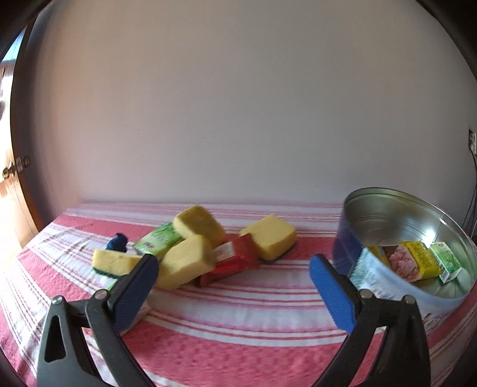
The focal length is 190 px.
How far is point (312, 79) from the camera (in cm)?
24.4
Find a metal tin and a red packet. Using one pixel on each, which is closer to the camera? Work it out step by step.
Metal tin: pixel (381, 216), depth: about 25.3 cm
Red packet: pixel (237, 255), depth: about 18.3 cm
Depths: 18.3 < 25.3
Closer: red packet
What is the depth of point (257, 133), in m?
0.31
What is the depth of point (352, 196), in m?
0.24
